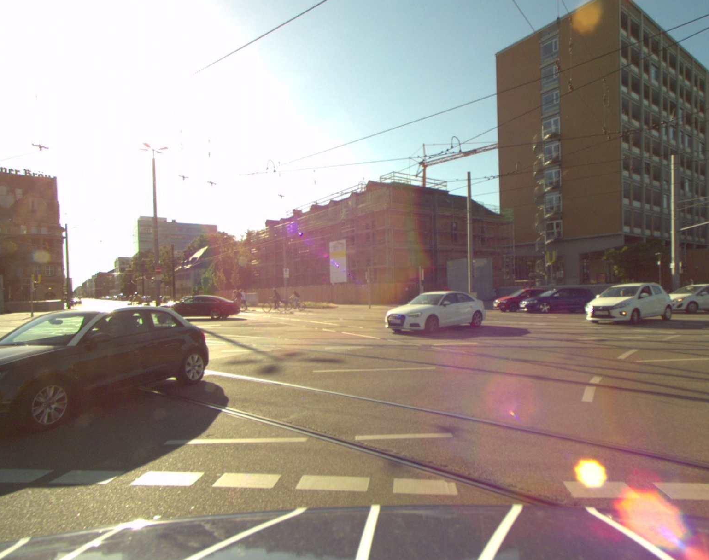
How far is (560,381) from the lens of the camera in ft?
22.7

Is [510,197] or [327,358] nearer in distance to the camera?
[327,358]

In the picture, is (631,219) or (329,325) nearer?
(329,325)

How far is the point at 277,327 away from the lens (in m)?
19.3

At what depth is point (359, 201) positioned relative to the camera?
51.8 meters

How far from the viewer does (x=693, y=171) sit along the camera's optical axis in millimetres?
66994

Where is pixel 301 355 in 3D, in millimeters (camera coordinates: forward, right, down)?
(10973, -1341, 1972)

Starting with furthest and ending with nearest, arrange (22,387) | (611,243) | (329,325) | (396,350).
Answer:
1. (611,243)
2. (329,325)
3. (396,350)
4. (22,387)

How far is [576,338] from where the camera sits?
12.5m

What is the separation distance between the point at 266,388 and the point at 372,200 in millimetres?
43135

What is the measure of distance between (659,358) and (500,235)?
49.7 metres

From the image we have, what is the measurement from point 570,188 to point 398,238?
2792 cm

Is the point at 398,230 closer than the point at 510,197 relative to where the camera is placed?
Yes

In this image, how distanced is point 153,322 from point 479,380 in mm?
5633

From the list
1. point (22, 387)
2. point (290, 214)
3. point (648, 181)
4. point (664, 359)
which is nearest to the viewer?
point (22, 387)

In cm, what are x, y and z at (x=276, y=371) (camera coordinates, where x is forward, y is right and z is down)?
(880, -160, 192)

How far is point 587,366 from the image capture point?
27.3ft

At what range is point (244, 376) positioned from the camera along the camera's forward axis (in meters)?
8.42

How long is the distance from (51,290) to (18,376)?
274 ft

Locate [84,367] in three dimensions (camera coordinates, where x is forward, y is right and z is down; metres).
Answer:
(5.43, -3.38, 1.11)

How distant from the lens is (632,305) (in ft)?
48.2

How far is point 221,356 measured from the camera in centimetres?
1100

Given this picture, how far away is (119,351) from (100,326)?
43 cm
